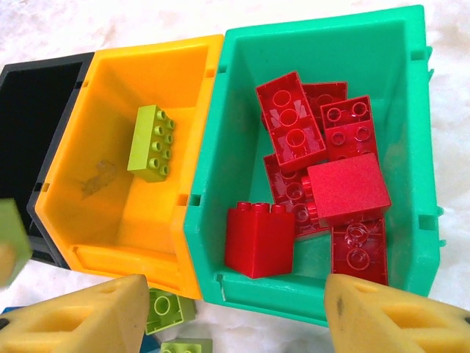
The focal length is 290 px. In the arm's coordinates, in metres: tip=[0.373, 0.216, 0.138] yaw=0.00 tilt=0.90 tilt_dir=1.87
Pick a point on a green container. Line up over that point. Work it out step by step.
Green container: pixel (209, 147)
Going straight down, the gripper lands at: (285, 292)
Offset right in the image ≈ -0.031 m
Offset up in the image ≈ 0.080 m
Image right, in the arm's axes = (cos(yaw), sin(yaw)) = (cos(0.00), sin(0.00)) = (1.000, 0.000)
Image up, in the arm's axes = (-sin(yaw), cos(yaw)) = (0.000, 1.000)
Move = offset right × image right + offset up × image up = -0.031 × (1.000, 0.000) + 0.080 × (0.000, 1.000) = (-0.031, 0.080) m
New position = tip + move = (0.373, 0.216) + (-0.031, 0.080) = (0.342, 0.296) m
Length of the move = √((-0.031)² + 0.080²) = 0.086 m
Lined up before the move (within 0.02 m)? 0.086 ≥ 0.02, so no
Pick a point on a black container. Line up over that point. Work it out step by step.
Black container: pixel (37, 110)
Going straight down, the gripper lands at: (285, 292)
Offset right in the image ≈ -0.257 m
Offset up in the image ≈ 0.187 m
Image right, in the arm's axes = (cos(yaw), sin(yaw)) = (cos(0.00), sin(0.00)) = (1.000, 0.000)
Image up, in the arm's axes = (-sin(yaw), cos(yaw)) = (0.000, 1.000)
Move = offset right × image right + offset up × image up = -0.257 × (1.000, 0.000) + 0.187 × (0.000, 1.000) = (-0.257, 0.187) m
New position = tip + move = (0.373, 0.216) + (-0.257, 0.187) = (0.116, 0.403) m
Length of the move = √((-0.257)² + 0.187²) = 0.318 m
Lined up before the move (within 0.02 m)? 0.318 ≥ 0.02, so no
